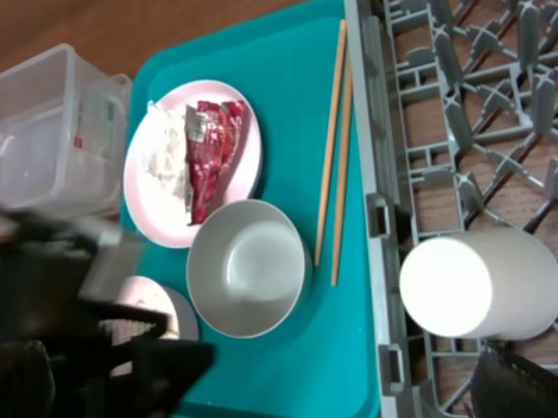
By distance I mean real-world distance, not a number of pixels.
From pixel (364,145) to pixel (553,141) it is 5.9 inches.
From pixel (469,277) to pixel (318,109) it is 9.5 inches.
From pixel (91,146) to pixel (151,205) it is 3.6 inches.
